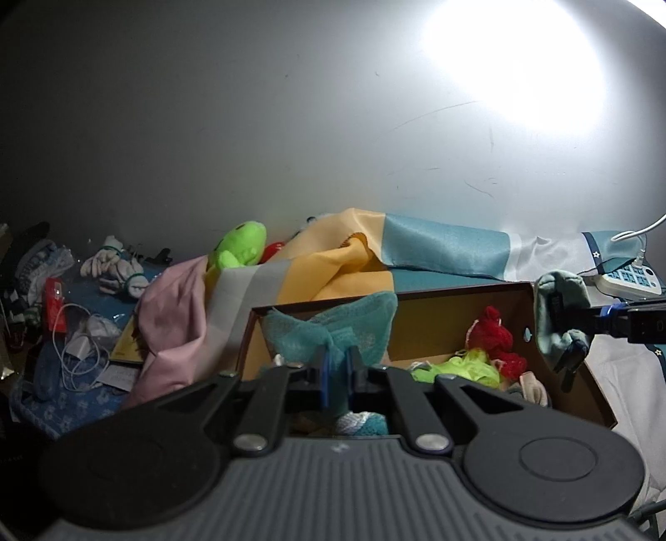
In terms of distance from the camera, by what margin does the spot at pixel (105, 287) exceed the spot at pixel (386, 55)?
13.2 centimetres

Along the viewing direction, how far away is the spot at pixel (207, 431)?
6.2 centimetres

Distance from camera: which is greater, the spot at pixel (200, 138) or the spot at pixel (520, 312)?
The spot at pixel (200, 138)

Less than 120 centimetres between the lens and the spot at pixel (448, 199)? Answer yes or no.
Yes

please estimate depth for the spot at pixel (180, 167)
51.7 centimetres

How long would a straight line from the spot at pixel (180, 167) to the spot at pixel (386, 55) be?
42.4 centimetres

